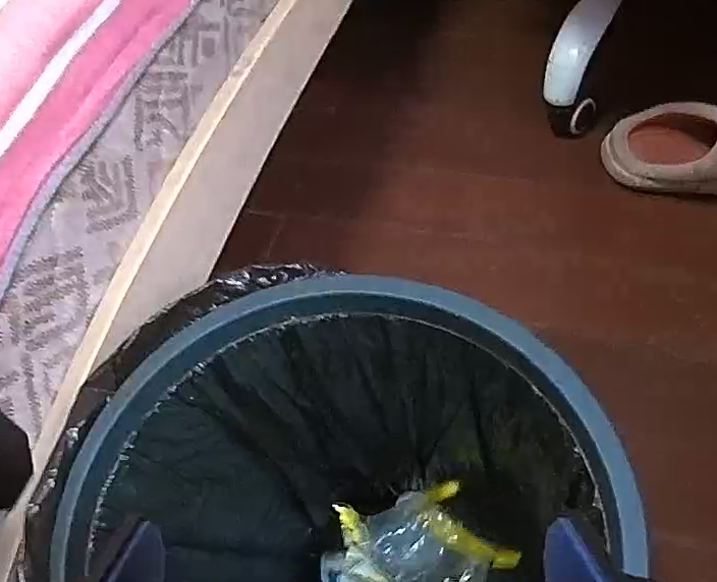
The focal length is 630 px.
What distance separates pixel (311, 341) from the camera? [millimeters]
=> 320
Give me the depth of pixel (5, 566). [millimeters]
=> 313
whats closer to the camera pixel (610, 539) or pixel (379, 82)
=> pixel (610, 539)
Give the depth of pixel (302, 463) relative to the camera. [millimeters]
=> 386
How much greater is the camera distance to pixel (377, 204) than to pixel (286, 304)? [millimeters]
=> 412
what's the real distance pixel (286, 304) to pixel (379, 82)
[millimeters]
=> 604
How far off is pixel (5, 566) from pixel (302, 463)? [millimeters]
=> 204
